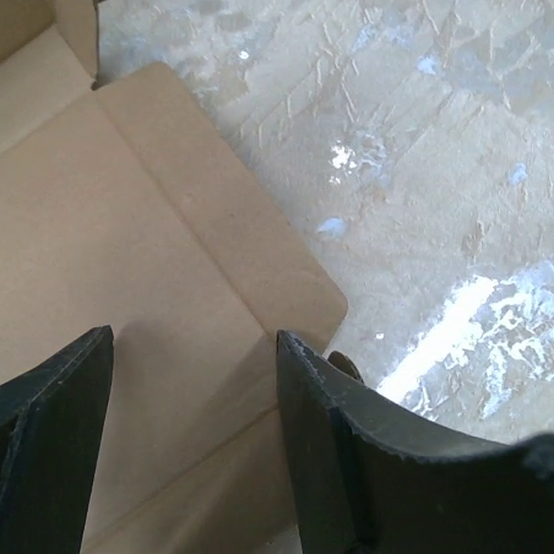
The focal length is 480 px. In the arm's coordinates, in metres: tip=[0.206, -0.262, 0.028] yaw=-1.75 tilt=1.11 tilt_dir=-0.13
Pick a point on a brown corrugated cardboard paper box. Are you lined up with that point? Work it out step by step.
Brown corrugated cardboard paper box: at (11, 207)
Where the gripper would land if lowered vertically: (196, 344)
Offset right in the image: about -0.068 m
Offset up in the image: about 0.049 m
Image right, in the arm's axes = (cos(yaw), sin(yaw)) = (cos(-1.75), sin(-1.75)) = (-0.178, -0.984)
Image up, in the arm's axes = (-sin(yaw), cos(yaw)) = (0.984, -0.178)
Move = offset right * image right + offset up * image up = -0.068 * (-0.178, -0.984) + 0.049 * (0.984, -0.178) = (0.060, 0.058) m
Goal = tip + move = (0.206, -0.262) + (0.060, 0.058) = (0.266, -0.204) m
Distance to move = sqrt(0.060^2 + 0.058^2) = 0.083 m
Lined up (within 0.02 m)? 0.083 >= 0.02, so no
